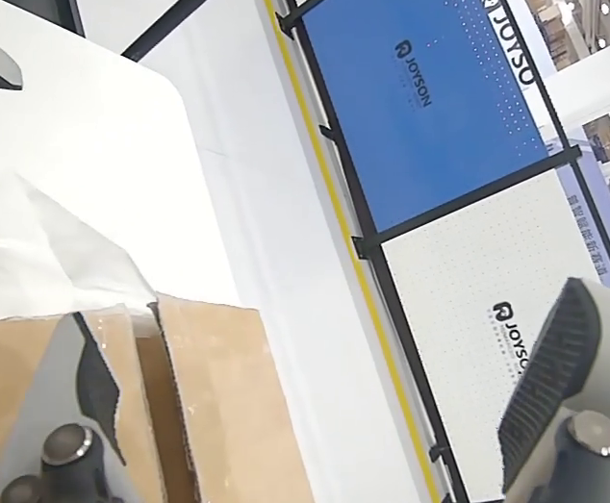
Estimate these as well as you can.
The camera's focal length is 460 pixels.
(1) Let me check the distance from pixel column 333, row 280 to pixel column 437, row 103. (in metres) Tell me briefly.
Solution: The real-world distance between pixel column 333, row 280 and pixel column 437, row 103 is approximately 1.06 meters.
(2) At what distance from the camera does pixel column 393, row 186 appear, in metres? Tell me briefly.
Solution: Seen from the camera, pixel column 393, row 186 lies at a depth of 2.44 meters.
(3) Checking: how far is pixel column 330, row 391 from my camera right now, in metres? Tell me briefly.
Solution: The z-distance from the camera to pixel column 330, row 391 is 1.80 meters.
